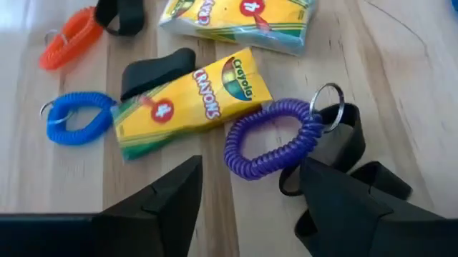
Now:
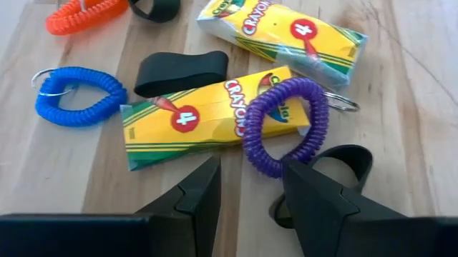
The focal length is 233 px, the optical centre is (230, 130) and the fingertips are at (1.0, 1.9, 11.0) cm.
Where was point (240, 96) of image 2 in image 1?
[206, 83]
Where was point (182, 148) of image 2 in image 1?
[165, 136]
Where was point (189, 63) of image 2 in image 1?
[160, 64]
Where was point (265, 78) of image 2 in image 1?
[227, 62]
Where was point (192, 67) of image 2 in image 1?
[162, 67]
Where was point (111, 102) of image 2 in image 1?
[104, 116]
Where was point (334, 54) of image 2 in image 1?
[284, 21]
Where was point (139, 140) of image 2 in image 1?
[128, 136]
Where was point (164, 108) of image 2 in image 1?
[145, 105]
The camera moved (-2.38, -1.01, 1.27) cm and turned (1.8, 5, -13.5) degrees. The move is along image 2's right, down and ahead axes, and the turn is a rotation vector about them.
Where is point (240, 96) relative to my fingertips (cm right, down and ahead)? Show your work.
In image 1: (206, 83)
Lens distortion: small
Without the rotation = (206, 83) rotated by (-1.8, -5, 13.5) degrees = (197, 83)
Disparity in x = 197 - 240 = -43 px
Pixels from centre = 197 - 230 = -33 px
Depth = (focal length * move right - pixels from centre * move ahead) / disparity = (233 * (-2.38) - (-33) * 1.27) / (-43) = (-554.54 - (-41.91)) / (-43) = -512.63 / (-43) = 11.9 cm
Right of the camera = (x - centre x) * depth / focal length = (240 - 230) * 11.9 / 233 = 0.5 cm
Down from the camera = (y - centre y) * depth / focal length = (96 - 130) * 11.9 / 233 = -1.7 cm
Offset = (right, down, depth) - fingertips = (0.5, -1.7, 11.9) - (1.0, 1.9, 11.0) = (-0.5, -3.6, 0.9) cm
Would closing now pinch that exact spot? no
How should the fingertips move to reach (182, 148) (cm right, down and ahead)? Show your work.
In image 1: (165, 136)
Lens distortion: small
Without the rotation = (165, 136) rotated by (-1.8, -5, 13.5) degrees = (142, 125)
Disparity in x = 142 - 182 = -40 px
Pixels from centre = 142 - 230 = -88 px
Depth = (focal length * move right - pixels from centre * move ahead) / disparity = (233 * (-2.38) - (-88) * 1.27) / (-40) = (-554.54 - (-111.76)) / (-40) = -442.78 / (-40) = 11.1 cm
Right of the camera = (x - centre x) * depth / focal length = (182 - 230) * 11.1 / 233 = -2.3 cm
Down from the camera = (y - centre y) * depth / focal length = (148 - 130) * 11.1 / 233 = 0.9 cm
Offset = (right, down, depth) - fingertips = (-2.3, 0.9, 11.1) - (1.0, 1.9, 11.0) = (-3.3, -1.0, 0.1) cm
Would closing now pinch that exact spot? maybe
